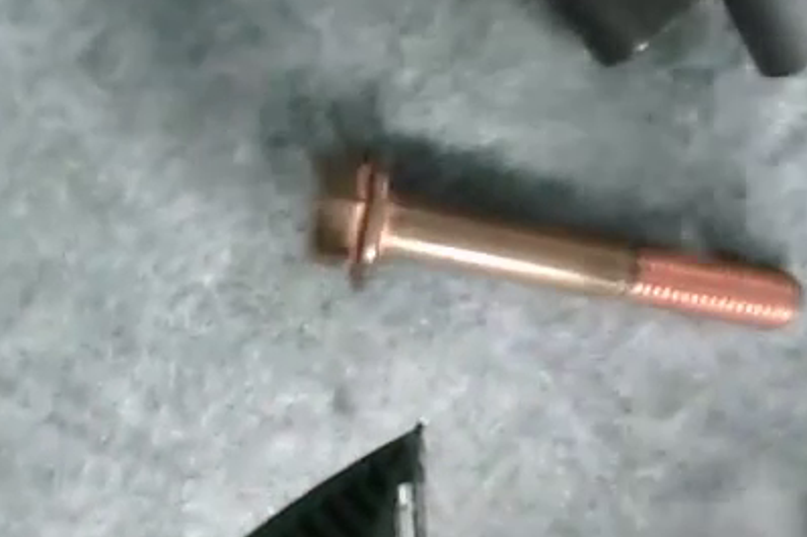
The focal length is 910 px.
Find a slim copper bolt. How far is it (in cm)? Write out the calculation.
Position in the image: (365, 225)
Edge pixels: (317, 209), (755, 327)
Size in pixels = √((755 − 317)² + (327 − 209)²) = 454 px
True size ≈ 7.1 cm
Depth = focal length × true size / size in pixels = 910 × 7.1 / 454 = 14.2 cm
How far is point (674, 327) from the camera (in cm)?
14.9
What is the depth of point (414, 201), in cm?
13.4
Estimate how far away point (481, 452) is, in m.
0.156
